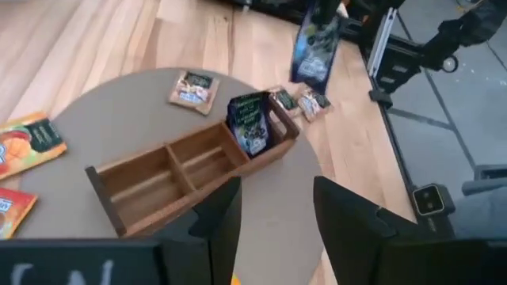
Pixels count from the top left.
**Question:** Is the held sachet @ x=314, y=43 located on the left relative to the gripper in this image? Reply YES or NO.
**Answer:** NO.

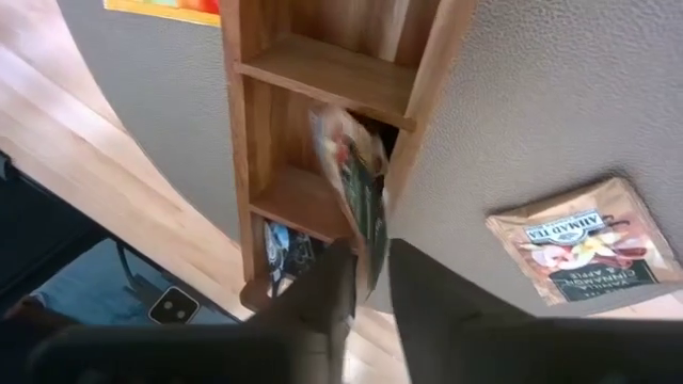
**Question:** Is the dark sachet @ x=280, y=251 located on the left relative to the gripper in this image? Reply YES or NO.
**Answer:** YES.

